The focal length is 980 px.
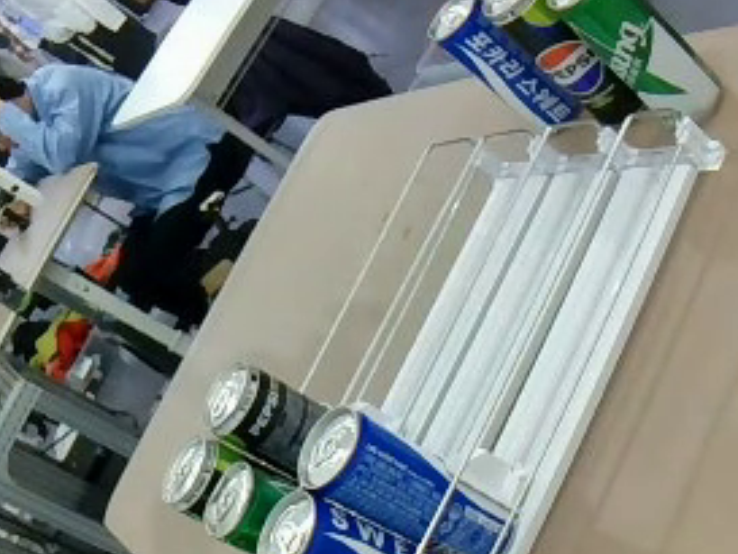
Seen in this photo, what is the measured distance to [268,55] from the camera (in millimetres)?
3069

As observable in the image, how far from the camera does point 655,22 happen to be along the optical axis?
631mm

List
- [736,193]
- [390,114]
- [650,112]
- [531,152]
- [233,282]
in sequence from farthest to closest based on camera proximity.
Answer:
[233,282], [390,114], [531,152], [650,112], [736,193]

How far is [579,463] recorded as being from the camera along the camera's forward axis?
1.930 feet

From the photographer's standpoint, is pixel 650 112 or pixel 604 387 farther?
pixel 650 112

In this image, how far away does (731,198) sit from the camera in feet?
1.99

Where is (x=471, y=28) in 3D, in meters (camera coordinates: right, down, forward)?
(0.080, -0.195, 0.750)

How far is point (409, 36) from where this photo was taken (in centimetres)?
363.9

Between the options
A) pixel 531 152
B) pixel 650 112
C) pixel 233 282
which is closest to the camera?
pixel 650 112

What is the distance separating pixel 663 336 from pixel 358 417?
0.655 feet

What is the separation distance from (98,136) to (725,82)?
2335mm

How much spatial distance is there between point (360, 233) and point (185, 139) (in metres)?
1.95

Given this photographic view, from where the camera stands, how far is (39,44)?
5315 millimetres

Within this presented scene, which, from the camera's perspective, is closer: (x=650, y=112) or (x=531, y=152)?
(x=650, y=112)

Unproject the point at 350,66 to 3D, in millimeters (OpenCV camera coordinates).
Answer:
(-57, -690, 3167)

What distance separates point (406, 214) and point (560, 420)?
1.222 feet

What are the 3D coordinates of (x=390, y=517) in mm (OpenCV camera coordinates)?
(13, 134, 539)

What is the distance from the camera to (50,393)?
8.470ft

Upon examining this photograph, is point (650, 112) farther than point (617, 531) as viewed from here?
Yes

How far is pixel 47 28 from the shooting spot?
15.019 ft

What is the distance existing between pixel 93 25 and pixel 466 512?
4.38 m

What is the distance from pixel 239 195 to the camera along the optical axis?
10.109 ft

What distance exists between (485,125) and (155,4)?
486.8 centimetres
